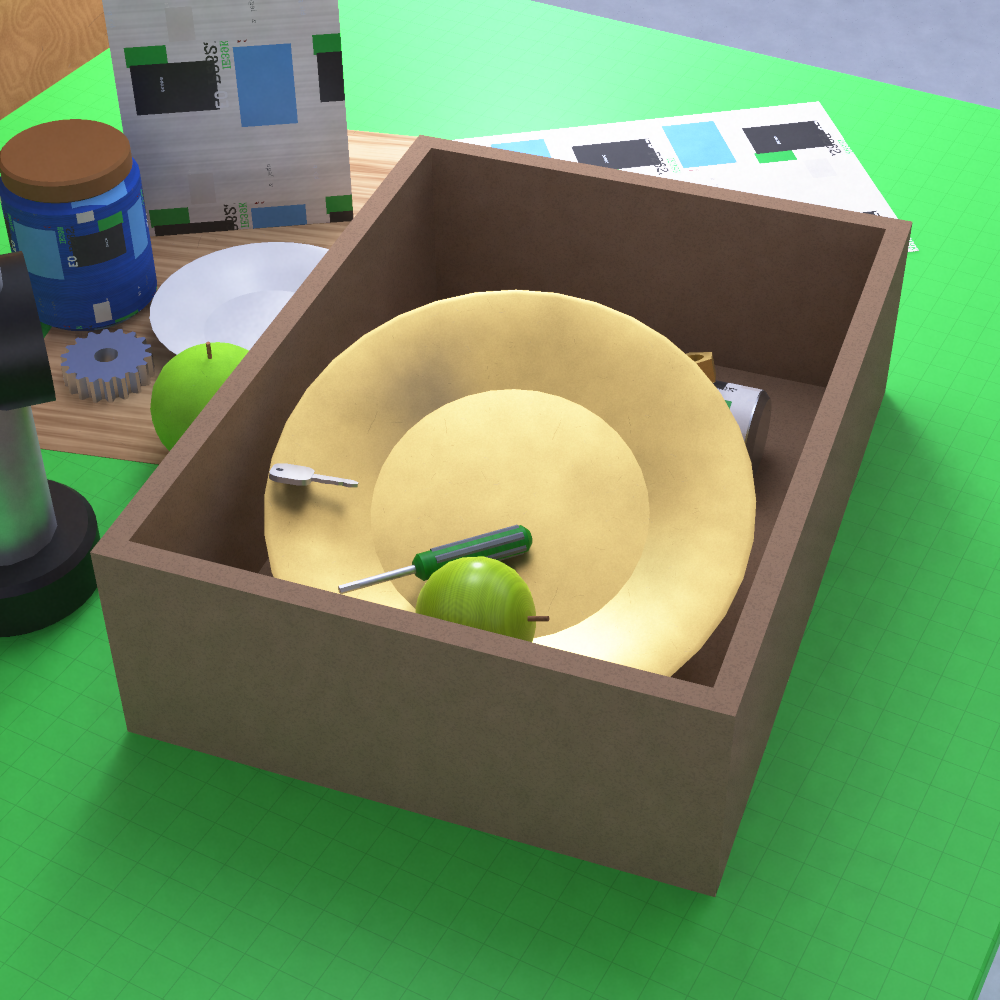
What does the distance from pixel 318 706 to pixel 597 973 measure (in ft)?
0.570

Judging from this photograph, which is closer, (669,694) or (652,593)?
(669,694)

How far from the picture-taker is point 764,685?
829 mm

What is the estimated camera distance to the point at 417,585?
911 millimetres

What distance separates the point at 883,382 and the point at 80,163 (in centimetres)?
50.1

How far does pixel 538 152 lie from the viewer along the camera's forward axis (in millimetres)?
1331

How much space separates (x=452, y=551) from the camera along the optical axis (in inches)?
35.24

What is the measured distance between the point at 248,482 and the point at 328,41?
1.191 feet

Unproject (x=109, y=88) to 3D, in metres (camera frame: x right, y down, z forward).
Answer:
(-0.301, -0.317, 1.412)

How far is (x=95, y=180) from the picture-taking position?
1.102 meters

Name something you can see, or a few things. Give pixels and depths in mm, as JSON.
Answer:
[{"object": "gear", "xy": [107, 365], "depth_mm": 1112}, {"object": "key", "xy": [304, 476], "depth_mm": 913}]

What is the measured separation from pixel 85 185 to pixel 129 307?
93 mm

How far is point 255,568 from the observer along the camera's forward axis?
0.984 metres

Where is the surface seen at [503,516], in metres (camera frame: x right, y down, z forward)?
(0.002, 0.008, 0.926)

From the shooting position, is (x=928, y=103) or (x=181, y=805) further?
(x=928, y=103)

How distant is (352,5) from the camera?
1.517 m

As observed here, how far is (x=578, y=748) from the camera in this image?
796 millimetres

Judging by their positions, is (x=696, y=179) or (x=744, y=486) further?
(x=696, y=179)
